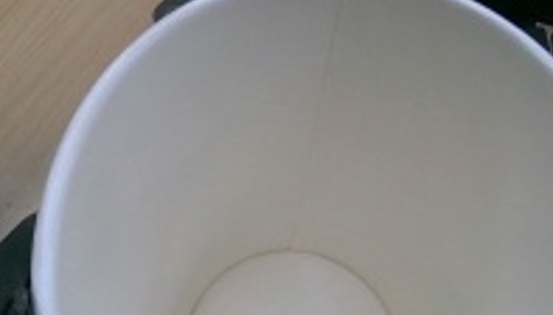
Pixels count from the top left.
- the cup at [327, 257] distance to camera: 11.6 centimeters
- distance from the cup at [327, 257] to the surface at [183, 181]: 3.7 centimeters
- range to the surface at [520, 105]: 8.1 centimeters
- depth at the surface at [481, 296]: 8.9 centimeters
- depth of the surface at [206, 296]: 12.1 centimeters
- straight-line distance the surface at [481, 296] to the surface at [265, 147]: 3.9 centimeters
